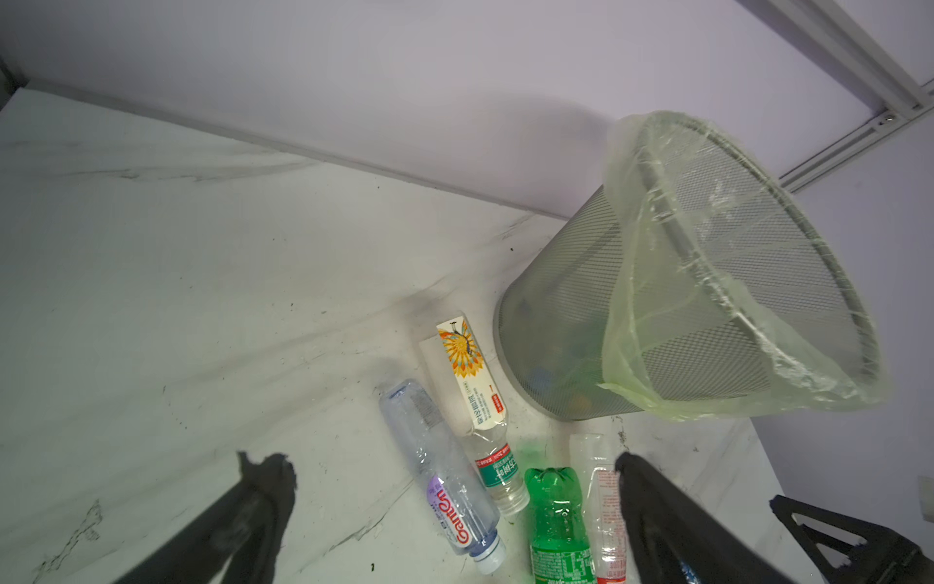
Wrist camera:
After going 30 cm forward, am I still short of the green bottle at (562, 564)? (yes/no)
no
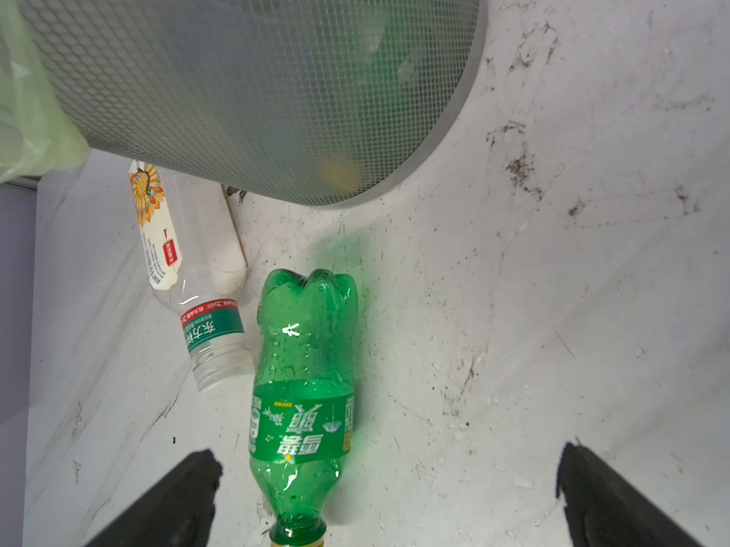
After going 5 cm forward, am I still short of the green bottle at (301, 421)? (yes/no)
yes
